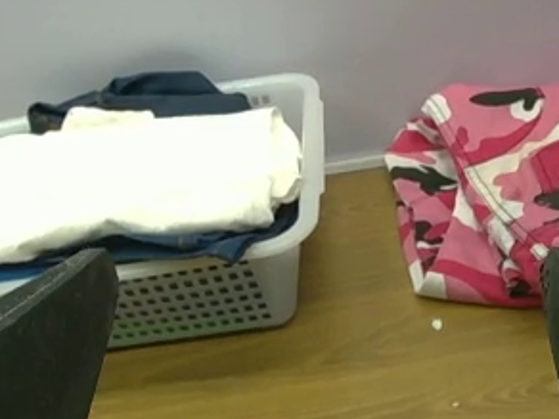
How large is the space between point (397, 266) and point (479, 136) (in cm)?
14.6

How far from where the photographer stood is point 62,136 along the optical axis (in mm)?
657

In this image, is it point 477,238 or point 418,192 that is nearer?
point 477,238

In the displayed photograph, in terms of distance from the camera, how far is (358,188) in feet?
2.342

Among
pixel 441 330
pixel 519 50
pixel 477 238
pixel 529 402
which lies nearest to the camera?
pixel 529 402

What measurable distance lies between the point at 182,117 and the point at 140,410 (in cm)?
24.7

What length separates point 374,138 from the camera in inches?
29.76

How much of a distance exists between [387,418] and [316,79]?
352mm

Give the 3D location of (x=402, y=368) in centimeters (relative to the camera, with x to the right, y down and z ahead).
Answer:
(8.6, 10.9, 52.0)

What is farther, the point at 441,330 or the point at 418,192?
the point at 418,192

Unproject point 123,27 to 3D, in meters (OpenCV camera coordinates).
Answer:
(-0.142, -0.167, 0.698)

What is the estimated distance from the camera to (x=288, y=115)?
0.675m

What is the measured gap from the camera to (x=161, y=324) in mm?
567

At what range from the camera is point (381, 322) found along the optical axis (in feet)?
1.842

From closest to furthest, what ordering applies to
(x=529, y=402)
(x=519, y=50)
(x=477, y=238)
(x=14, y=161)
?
(x=529, y=402) → (x=477, y=238) → (x=14, y=161) → (x=519, y=50)

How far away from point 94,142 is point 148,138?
44 millimetres

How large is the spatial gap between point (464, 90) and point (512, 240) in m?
0.212

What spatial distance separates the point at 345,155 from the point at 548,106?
0.686 ft

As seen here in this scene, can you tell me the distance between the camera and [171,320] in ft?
1.854

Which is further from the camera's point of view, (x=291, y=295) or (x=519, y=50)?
(x=519, y=50)

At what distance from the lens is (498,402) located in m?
0.477

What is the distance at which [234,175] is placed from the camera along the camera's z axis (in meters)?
0.550

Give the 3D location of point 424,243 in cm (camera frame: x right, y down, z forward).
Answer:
(11.8, 2.8, 60.5)
